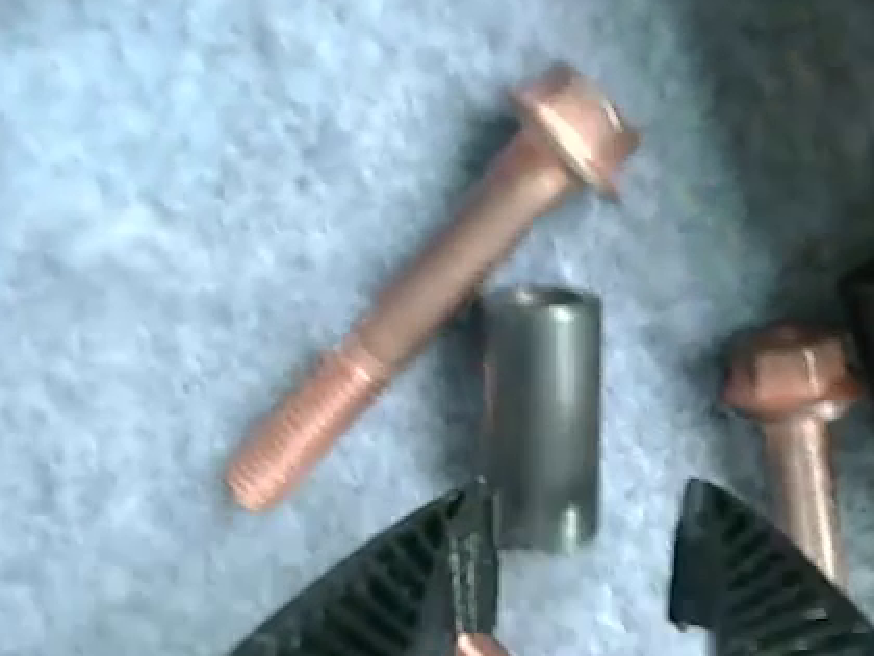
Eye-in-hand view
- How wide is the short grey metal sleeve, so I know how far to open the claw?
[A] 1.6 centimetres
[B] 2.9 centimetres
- A
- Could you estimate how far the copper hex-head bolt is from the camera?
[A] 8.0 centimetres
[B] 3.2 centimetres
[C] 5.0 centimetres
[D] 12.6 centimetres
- D
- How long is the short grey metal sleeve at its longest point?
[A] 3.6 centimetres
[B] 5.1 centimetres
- A
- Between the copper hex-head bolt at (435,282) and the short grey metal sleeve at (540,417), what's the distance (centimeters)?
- 2.3 centimetres
